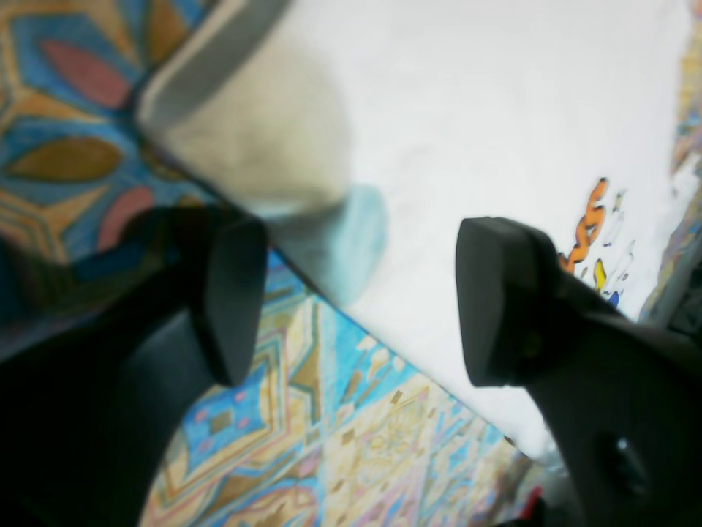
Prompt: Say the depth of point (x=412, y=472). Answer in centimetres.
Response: 26 cm

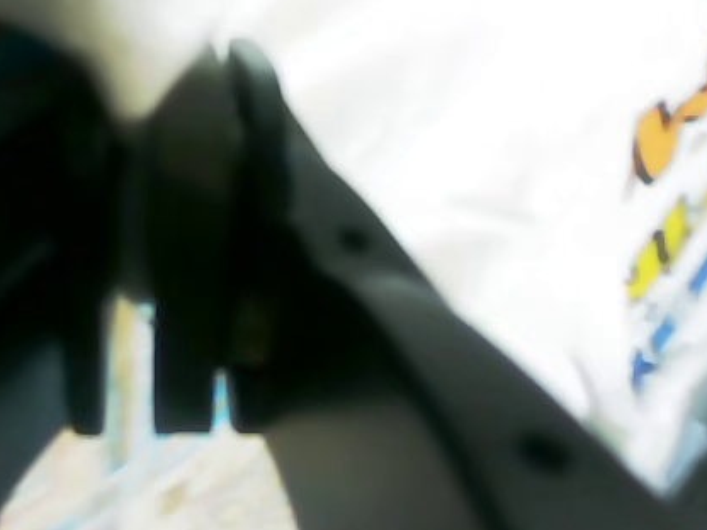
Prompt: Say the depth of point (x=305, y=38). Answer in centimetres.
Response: 13 cm

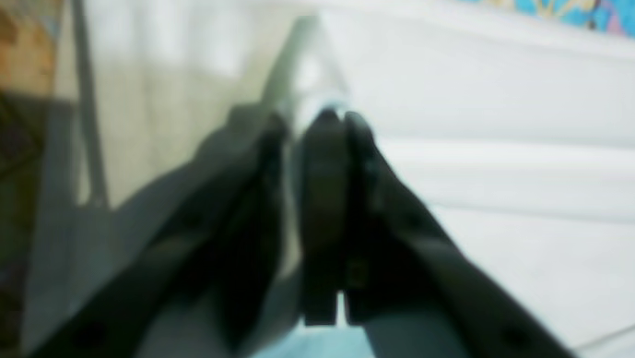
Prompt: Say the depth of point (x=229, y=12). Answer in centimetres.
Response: 13 cm

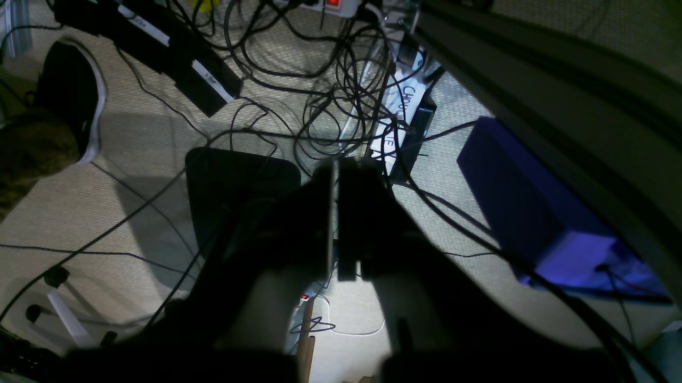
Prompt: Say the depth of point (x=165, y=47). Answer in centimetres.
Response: 64 cm

